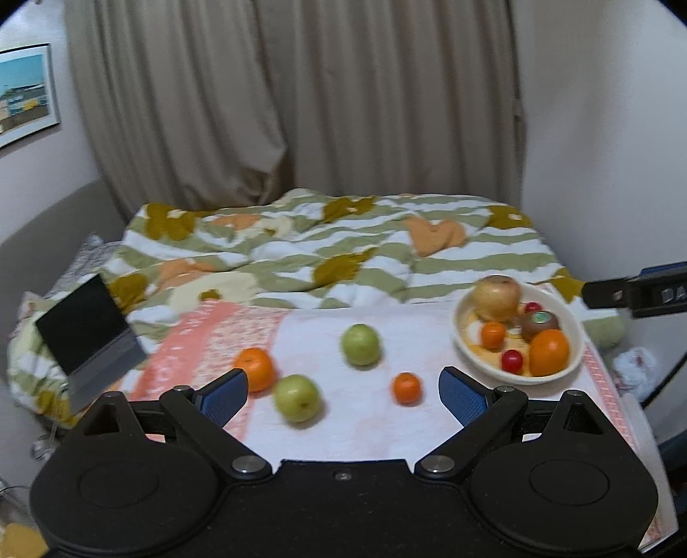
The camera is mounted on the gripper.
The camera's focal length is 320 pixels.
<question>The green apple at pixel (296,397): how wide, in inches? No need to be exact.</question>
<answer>About 2 inches</answer>
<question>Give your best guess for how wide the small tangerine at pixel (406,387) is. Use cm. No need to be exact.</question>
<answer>About 4 centimeters</answer>
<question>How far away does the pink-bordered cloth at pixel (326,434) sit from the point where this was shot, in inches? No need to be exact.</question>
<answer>About 13 inches</answer>
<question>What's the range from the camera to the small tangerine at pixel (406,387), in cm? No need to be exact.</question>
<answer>About 35 centimeters</answer>
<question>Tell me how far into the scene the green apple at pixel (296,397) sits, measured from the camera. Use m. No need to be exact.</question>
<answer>About 0.33 meters</answer>
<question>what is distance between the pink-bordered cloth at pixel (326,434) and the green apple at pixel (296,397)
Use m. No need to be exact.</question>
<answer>About 0.06 meters</answer>
